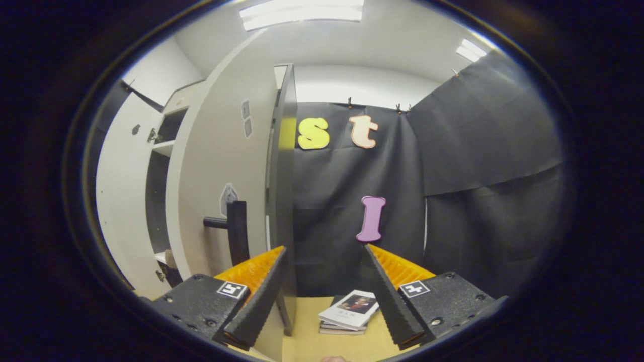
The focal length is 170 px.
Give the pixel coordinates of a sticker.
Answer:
(229,196)

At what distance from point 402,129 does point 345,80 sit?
0.659 metres

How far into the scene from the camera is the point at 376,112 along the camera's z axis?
92.6 centimetres

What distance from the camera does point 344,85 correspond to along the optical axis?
1020 millimetres

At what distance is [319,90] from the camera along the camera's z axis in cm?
100.7

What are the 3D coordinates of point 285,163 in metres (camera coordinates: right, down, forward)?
(-0.099, -0.064, 0.404)

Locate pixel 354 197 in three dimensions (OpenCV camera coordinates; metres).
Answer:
(0.163, 0.073, 0.828)

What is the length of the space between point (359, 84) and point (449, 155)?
35.54 inches

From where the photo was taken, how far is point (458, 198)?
1.924 feet

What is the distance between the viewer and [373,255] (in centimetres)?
11.9

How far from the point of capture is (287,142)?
1.383ft

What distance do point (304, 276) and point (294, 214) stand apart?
42.0 centimetres

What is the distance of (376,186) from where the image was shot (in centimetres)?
82.8

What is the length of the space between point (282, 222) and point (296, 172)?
19.60 inches

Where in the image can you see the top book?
(349,307)

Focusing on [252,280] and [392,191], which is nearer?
[252,280]

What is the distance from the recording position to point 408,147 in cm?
84.5

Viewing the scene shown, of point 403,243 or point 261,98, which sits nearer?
point 261,98

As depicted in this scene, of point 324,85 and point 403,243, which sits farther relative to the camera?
point 324,85
